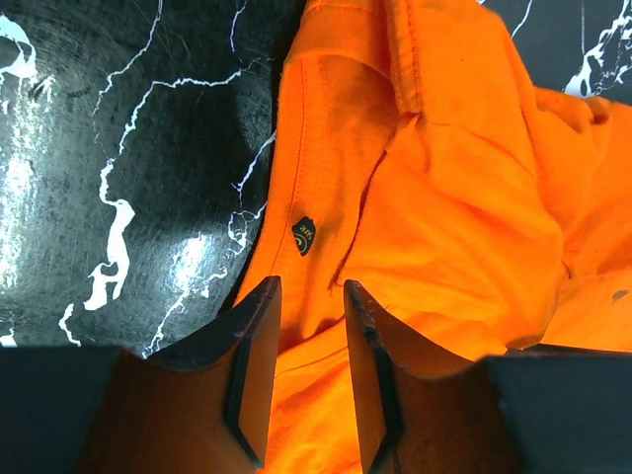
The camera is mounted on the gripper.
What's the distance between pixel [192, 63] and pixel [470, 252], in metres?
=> 0.164 m
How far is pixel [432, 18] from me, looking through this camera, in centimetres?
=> 14.2 cm
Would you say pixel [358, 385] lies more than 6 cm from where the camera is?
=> yep
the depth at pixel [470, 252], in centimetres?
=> 21.1 cm
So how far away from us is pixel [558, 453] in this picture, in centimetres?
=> 3.0 cm
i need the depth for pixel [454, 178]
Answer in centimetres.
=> 16.8 cm
